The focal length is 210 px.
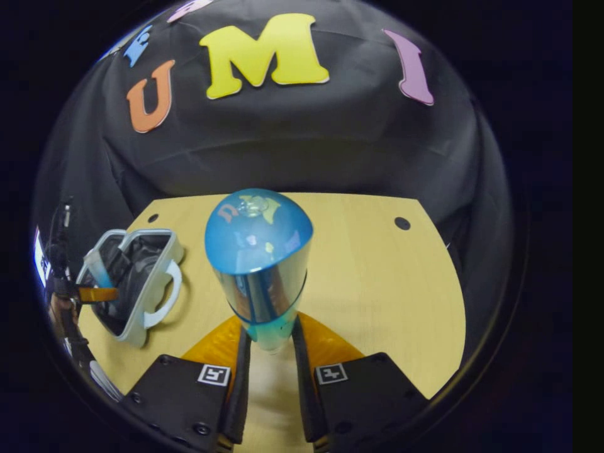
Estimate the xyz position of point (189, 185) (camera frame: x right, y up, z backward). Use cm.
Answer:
(-42.6, 19.1, -70.3)

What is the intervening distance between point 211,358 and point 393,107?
2.208ft

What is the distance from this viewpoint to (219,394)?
0.152 ft

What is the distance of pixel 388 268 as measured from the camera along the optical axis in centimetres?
36.9

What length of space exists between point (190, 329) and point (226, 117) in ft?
2.06

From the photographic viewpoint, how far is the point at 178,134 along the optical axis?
55.6 cm

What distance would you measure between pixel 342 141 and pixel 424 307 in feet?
1.67

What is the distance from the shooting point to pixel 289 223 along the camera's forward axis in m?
0.07

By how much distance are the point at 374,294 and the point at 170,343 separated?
367 millimetres

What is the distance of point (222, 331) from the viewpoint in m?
0.10

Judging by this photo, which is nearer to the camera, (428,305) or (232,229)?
(232,229)

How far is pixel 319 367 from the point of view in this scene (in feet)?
0.23

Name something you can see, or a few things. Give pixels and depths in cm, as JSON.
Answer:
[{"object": "bottle", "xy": [259, 264], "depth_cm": 5.5}]

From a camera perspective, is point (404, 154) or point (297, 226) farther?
point (404, 154)

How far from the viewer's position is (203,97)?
0.47 metres

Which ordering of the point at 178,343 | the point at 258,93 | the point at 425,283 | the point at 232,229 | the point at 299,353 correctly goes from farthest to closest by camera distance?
the point at 258,93, the point at 425,283, the point at 178,343, the point at 299,353, the point at 232,229

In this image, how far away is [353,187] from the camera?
65.2cm

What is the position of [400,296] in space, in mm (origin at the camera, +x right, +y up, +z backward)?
(179, -131, -316)
